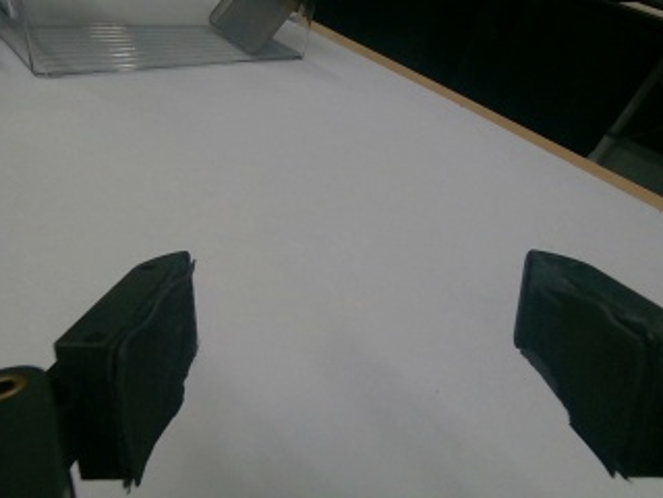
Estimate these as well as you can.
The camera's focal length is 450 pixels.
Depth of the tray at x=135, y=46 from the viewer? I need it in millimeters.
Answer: about 336 millimeters
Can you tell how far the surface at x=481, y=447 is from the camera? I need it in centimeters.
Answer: about 16.9 centimeters
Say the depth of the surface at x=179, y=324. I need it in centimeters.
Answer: about 8.4 centimeters
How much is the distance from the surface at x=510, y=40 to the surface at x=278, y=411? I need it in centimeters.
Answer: about 164.9 centimeters
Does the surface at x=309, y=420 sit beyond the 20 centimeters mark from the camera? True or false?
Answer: false
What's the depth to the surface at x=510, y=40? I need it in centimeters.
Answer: about 149.8 centimeters
